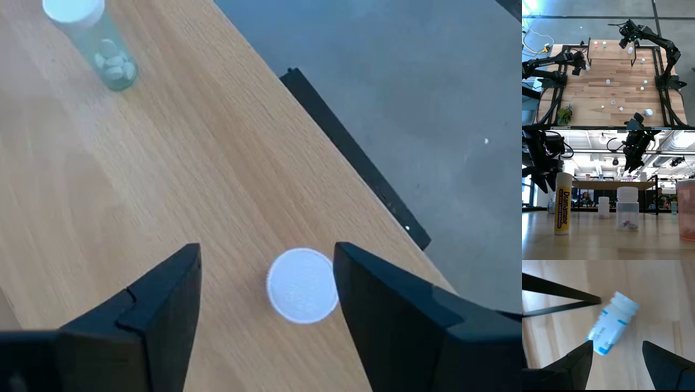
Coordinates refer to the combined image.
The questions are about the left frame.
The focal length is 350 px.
<question>To line the hand up with the upright bottle at (303, 286), how far left or right, and how far up or down (centimeters)?</question>
<answer>right: 1.2 centimetres and down: 1.9 centimetres</answer>
<question>How far must you still advance to be level with the upright bottle at (303, 286) (centimeters)?</question>
<answer>1.1 centimetres</answer>
